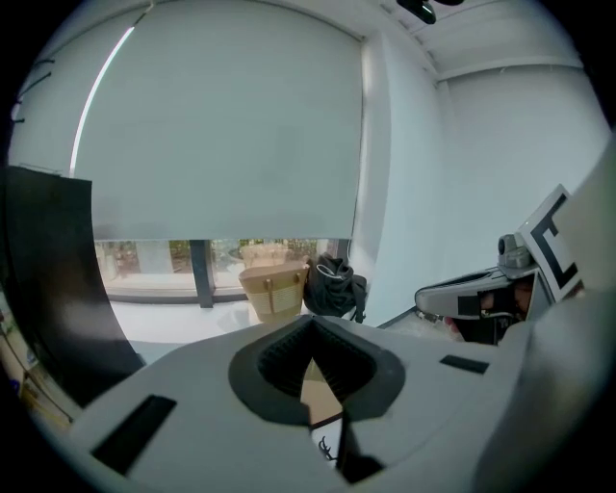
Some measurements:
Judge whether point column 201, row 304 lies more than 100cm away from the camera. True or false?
false
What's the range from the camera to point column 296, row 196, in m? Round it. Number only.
0.70
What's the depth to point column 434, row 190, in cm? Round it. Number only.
98
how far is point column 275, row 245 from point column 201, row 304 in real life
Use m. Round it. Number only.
0.62
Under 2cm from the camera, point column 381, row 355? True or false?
false
